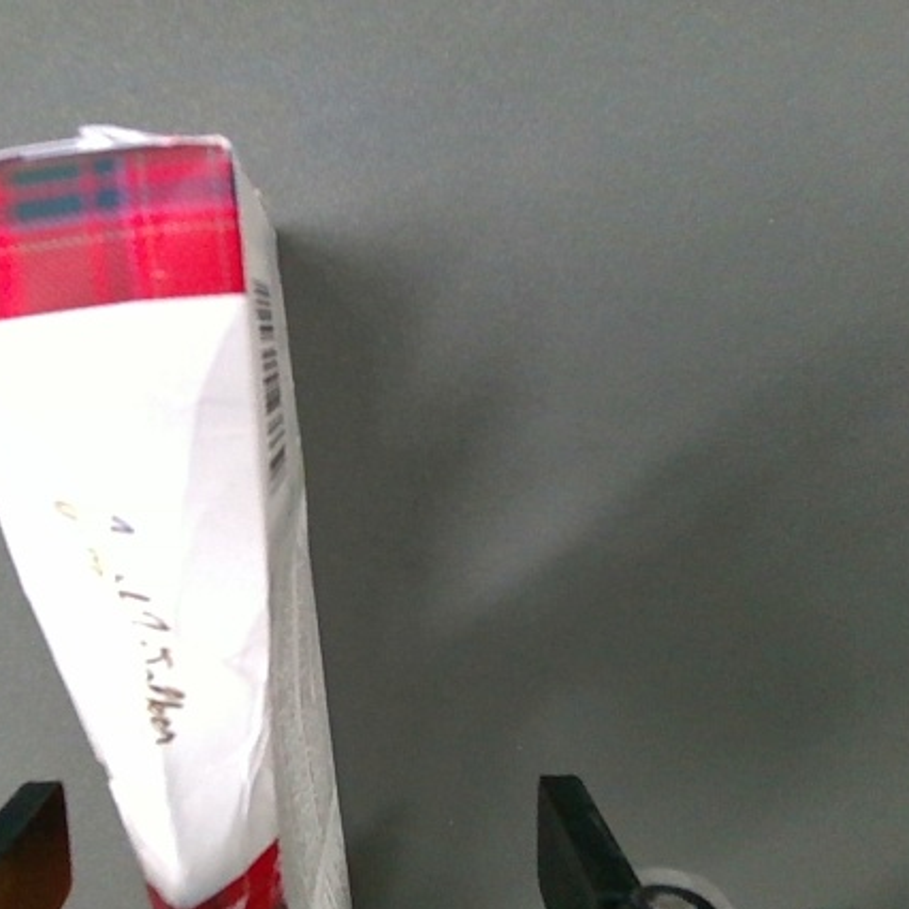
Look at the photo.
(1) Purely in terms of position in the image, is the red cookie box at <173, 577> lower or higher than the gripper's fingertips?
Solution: In the image, the red cookie box at <173, 577> appears higher than the gripper's fingertips.
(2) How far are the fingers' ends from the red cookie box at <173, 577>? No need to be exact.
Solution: The red cookie box at <173, 577> is 8 centimeters away.
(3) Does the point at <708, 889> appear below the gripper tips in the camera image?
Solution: Yes.
